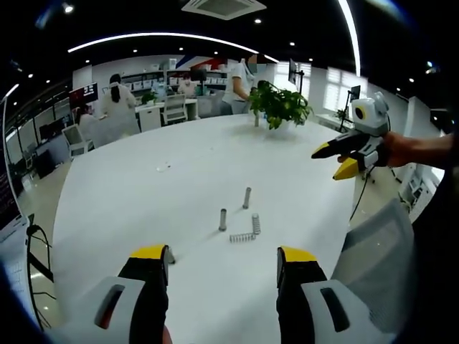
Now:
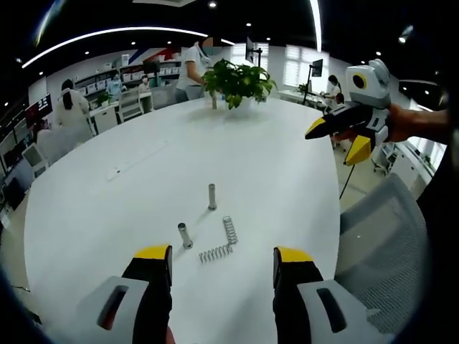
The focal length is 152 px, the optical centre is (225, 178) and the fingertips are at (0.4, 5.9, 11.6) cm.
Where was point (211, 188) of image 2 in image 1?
[248, 190]
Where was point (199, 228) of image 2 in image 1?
[232, 219]
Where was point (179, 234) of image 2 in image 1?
[219, 217]
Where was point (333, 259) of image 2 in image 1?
[333, 263]
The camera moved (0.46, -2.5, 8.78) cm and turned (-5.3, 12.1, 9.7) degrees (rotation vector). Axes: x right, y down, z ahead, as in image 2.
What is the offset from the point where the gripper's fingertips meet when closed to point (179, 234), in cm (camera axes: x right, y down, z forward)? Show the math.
In image 1: (219, 217)
Lens distortion: too large to triangulate
Estimated depth ≈ 24.2 cm
Right of the camera ≈ -7.9 cm
Down from the camera ≈ 9.7 cm
From the fingertips = (right, down, depth) - fingertips = (-7.9, 9.7, 24.2) - (0.4, 5.9, 11.6) = (-8.3, 3.8, 12.6) cm
If I closed now, would that point be between the fingertips? no
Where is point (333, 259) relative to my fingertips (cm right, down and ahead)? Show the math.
In image 1: (333, 263)
Lens distortion: too large to triangulate
Estimated depth ≈ 19.3 cm
Right of the camera ≈ 19.4 cm
Down from the camera ≈ 14.5 cm
From the fingertips = (right, down, depth) - fingertips = (19.4, 14.5, 19.3) - (0.4, 5.9, 11.6) = (19.0, 8.6, 7.7) cm
If I closed now, would that point be between the fingertips? no
